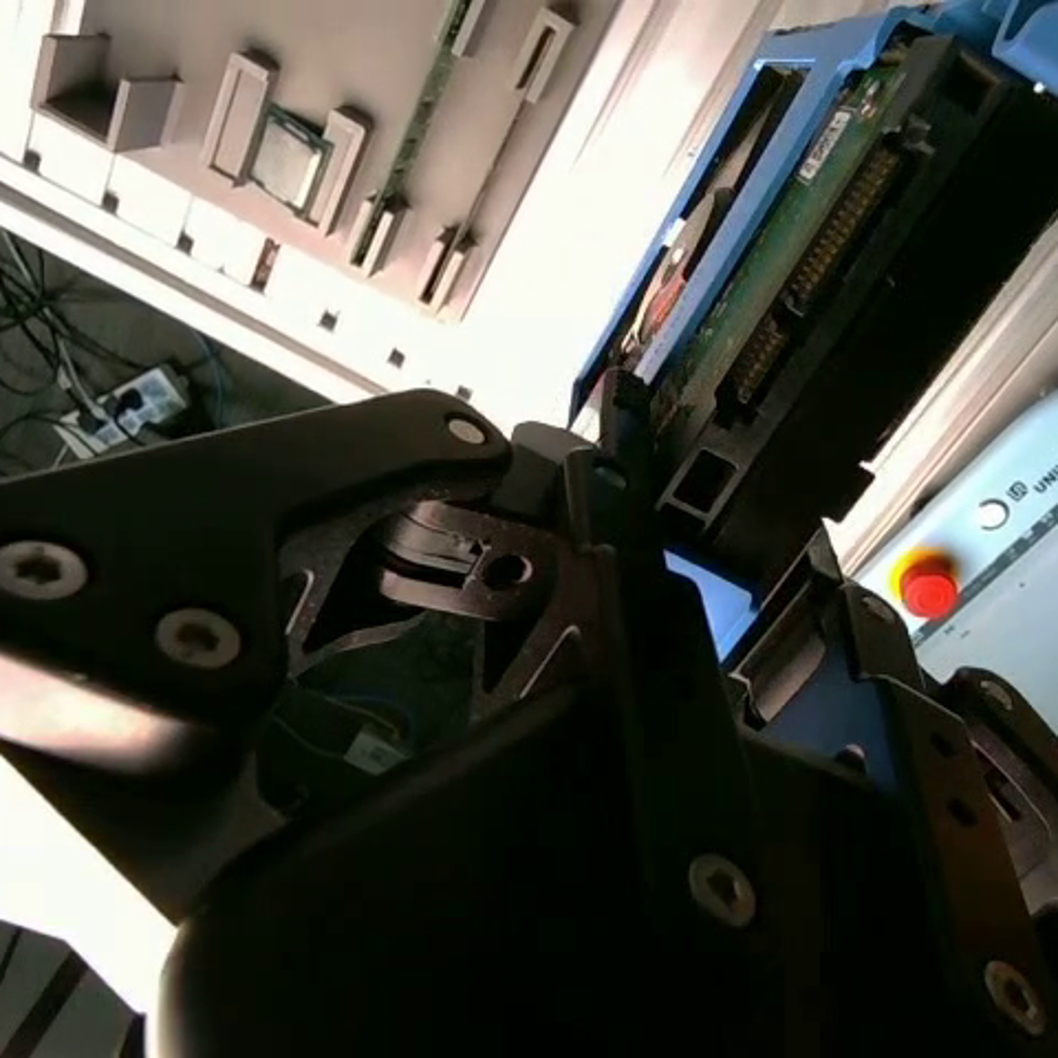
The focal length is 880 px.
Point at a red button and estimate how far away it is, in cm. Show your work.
Position in the image: (924, 585)
Endpoints: (929, 558), (929, 618)
Span in pixels = 618 - 558 = 60 px
Actual span ~ 3.1 cm
Depth = focal length * actual span / span in pixels = 880 * 3.1 / 60 = 45.5 cm
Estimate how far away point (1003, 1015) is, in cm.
6.9
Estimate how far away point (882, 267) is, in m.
0.114
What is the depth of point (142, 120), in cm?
38.3
